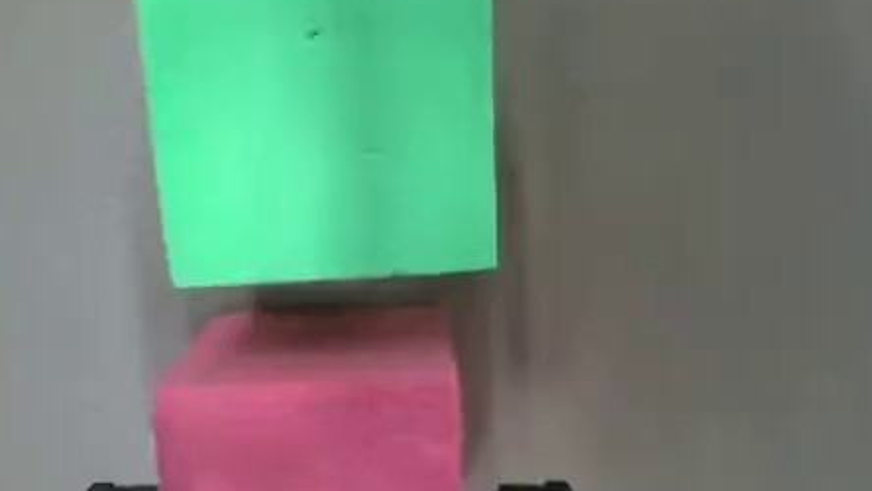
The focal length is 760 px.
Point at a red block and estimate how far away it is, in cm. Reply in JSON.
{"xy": [309, 431], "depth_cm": 14.5}
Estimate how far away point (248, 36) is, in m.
0.131
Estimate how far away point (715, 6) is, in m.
0.182
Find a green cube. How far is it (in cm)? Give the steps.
Position in the image: (319, 63)
Edges: (147, 116), (491, 96)
Apparent size = √((491 - 147)² + (116 - 96)²) = 345 px
Actual size ≈ 6.0 cm
Depth = focal length · actual size / apparent size = 760 · 6.0 / 345 = 13.2 cm
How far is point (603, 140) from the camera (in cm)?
18.8
